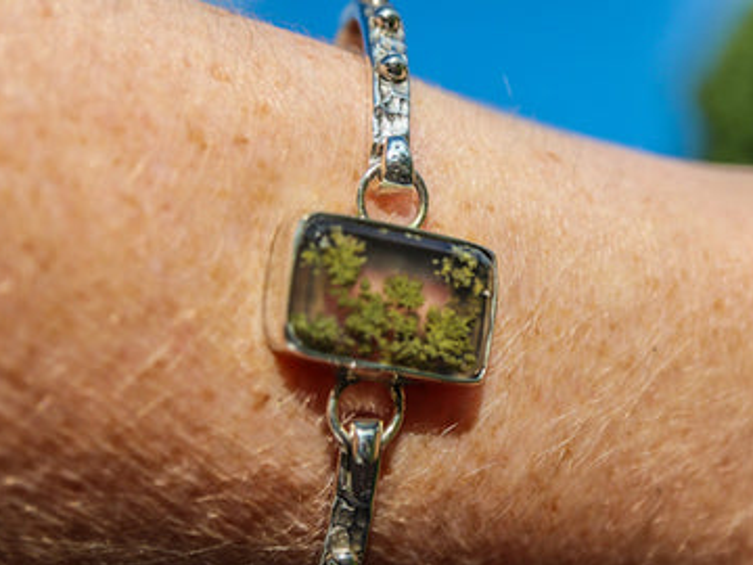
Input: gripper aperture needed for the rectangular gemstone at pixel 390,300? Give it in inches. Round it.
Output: 1
